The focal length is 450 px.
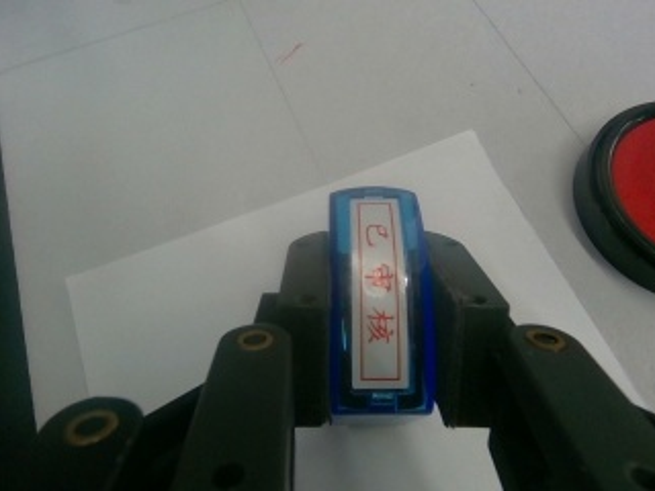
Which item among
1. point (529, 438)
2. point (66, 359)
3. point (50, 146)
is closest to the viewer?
point (529, 438)

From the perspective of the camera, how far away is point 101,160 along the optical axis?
16.4cm

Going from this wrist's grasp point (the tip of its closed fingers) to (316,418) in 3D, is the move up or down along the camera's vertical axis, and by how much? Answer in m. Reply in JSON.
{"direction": "down", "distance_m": 0.023}

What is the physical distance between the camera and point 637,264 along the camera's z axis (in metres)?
0.132

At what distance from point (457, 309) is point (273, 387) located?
3.3cm

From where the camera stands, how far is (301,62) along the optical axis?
0.178 metres

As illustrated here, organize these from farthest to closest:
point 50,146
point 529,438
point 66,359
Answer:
point 50,146, point 66,359, point 529,438

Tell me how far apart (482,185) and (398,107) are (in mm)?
44

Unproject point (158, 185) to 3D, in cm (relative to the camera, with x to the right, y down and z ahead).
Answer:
(-6.0, -2.2, 15.9)

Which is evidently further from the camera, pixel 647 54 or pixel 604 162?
pixel 647 54

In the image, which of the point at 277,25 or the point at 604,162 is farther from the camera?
the point at 277,25

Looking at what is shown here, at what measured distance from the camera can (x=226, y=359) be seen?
65 millimetres

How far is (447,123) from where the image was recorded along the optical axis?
0.539ft

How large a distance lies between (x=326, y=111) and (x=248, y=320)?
8.3cm

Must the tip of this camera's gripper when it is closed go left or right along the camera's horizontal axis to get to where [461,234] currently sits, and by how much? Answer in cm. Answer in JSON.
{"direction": "right", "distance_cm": 3.4}

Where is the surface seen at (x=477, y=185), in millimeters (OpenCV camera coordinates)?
(52, -21, 154)

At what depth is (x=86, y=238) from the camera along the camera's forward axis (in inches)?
6.01

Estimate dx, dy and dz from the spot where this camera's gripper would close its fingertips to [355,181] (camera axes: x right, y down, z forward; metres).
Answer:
(0.000, -0.029, 0.044)

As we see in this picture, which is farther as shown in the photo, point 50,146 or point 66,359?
point 50,146

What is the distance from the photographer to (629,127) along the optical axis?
0.478ft

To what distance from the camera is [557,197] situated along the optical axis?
151mm

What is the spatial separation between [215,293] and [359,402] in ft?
0.242

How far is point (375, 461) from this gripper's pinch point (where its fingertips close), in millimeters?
54

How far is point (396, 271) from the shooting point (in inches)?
3.44

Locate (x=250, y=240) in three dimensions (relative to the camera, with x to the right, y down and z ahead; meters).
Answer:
(-0.026, -0.002, 0.149)

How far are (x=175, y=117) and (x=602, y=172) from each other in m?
0.151
